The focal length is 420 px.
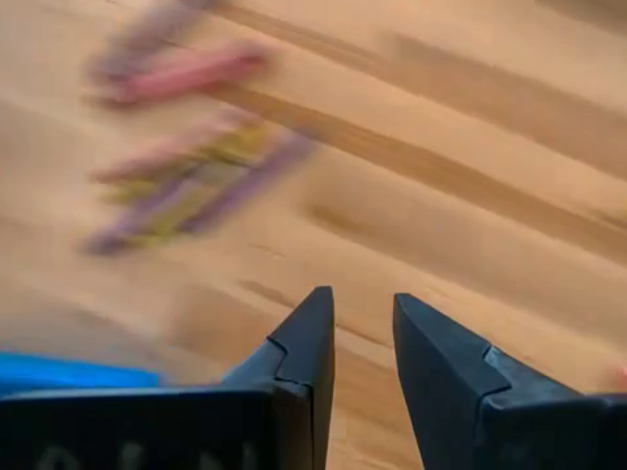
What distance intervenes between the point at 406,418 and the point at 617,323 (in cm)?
12.5

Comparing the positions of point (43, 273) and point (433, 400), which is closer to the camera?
point (433, 400)

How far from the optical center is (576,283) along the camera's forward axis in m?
0.22

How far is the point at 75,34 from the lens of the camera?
0.783 ft

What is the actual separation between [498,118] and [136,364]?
0.786ft

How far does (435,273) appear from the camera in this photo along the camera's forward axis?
22.7cm

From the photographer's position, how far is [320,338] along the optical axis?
0.08m

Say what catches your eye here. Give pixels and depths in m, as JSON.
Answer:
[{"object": "far-middle crayons", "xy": [180, 170], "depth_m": 0.230}]

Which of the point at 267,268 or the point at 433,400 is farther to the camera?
the point at 267,268

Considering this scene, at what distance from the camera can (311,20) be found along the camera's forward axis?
9.10 inches

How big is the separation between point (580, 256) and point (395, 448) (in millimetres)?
145

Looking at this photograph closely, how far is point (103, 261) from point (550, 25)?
27.6 cm

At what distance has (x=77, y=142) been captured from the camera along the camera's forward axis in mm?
239

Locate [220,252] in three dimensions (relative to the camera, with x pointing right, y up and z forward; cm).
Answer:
(-5.1, -1.0, 23.4)

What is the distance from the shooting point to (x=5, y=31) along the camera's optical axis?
9.49 inches

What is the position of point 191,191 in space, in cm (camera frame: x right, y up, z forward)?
(-6.5, 2.3, 22.9)

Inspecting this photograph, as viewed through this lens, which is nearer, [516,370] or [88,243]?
[516,370]

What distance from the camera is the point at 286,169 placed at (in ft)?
0.76
